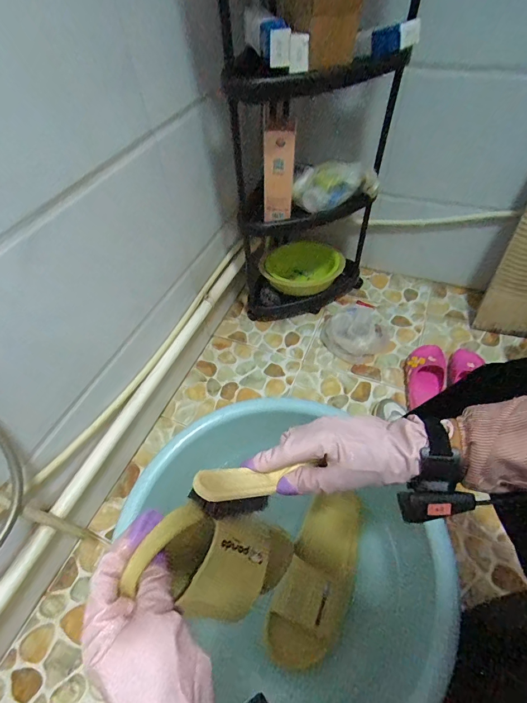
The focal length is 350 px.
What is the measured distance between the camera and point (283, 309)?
1104mm

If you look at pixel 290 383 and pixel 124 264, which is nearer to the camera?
pixel 124 264

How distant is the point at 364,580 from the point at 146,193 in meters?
0.789

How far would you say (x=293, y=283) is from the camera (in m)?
1.030

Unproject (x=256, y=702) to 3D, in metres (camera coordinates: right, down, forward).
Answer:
(-0.005, 0.252, 0.255)

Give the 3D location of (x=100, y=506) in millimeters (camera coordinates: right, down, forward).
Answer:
(-378, 359, 820)

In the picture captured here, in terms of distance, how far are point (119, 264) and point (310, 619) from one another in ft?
2.444

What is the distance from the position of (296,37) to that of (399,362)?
29.49 inches

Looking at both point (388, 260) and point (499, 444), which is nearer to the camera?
point (499, 444)

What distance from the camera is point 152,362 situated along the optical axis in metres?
0.915

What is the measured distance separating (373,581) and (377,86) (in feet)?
2.656

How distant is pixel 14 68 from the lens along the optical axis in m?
0.519

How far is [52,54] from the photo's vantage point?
1.706 feet

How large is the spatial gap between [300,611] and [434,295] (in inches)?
36.87

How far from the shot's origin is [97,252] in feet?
2.474

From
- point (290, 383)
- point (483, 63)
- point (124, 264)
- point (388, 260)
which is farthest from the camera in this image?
point (388, 260)

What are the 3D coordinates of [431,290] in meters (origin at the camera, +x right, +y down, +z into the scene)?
(0.516, -0.186, 1.090)

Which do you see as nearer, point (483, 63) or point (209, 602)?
point (209, 602)

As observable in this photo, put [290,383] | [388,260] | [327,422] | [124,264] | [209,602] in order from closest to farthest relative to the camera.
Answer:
1. [209,602]
2. [327,422]
3. [124,264]
4. [290,383]
5. [388,260]

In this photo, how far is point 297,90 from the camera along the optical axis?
60.1cm

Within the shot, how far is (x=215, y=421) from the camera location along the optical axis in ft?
1.951

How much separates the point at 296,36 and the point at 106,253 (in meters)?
0.523

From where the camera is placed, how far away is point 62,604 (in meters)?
0.717
